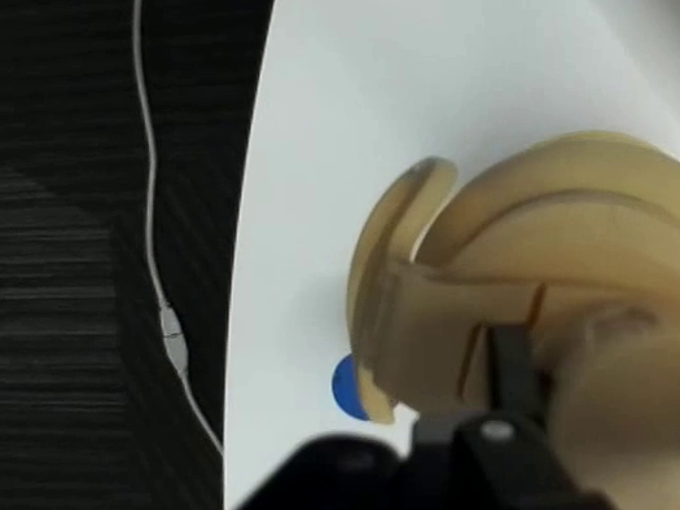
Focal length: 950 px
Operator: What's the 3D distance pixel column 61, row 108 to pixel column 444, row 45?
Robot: 1.07 m
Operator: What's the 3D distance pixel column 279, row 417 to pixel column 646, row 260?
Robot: 0.31 m
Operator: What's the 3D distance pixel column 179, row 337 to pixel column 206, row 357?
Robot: 0.05 m
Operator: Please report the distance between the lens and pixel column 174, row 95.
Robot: 1.34 m
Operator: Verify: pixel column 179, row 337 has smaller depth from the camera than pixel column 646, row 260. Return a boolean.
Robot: False
